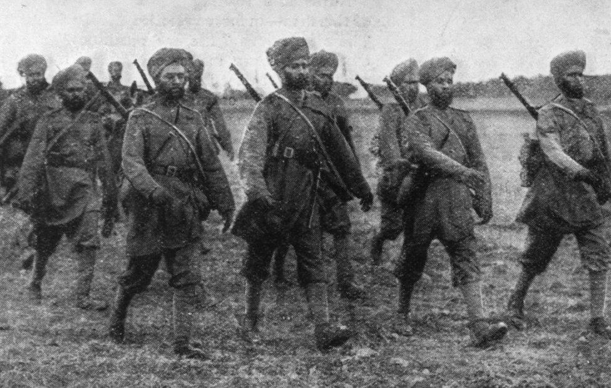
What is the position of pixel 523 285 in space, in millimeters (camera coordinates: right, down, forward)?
(1792, 748, 6938)

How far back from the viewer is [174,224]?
591cm

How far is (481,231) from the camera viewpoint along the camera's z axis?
1115 cm

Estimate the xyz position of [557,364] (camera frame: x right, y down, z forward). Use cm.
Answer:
(169, 115, 568)

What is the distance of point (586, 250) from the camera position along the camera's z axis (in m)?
6.50

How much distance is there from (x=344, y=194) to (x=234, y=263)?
3.75 metres

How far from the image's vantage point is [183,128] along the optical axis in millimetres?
5961

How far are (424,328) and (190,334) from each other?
77.3 inches

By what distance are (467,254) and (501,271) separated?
133 inches

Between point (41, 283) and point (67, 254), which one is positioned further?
point (67, 254)

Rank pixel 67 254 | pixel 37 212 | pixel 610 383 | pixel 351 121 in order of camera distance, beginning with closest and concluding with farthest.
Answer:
1. pixel 610 383
2. pixel 37 212
3. pixel 67 254
4. pixel 351 121

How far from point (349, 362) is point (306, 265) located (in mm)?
745

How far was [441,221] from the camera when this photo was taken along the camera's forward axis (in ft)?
20.5

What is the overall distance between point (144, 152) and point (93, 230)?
2.14 m

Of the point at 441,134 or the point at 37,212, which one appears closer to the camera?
the point at 441,134

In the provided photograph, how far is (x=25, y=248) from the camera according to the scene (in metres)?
10.1

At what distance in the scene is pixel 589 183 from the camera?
259 inches

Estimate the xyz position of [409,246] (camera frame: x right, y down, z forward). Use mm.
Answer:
(817, 417, 6660)

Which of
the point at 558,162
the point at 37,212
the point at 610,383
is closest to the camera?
the point at 610,383

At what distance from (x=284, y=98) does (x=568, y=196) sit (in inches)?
93.1

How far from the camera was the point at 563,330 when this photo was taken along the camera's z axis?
6734 millimetres

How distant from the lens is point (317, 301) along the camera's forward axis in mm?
5895

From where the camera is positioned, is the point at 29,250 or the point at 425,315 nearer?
the point at 425,315
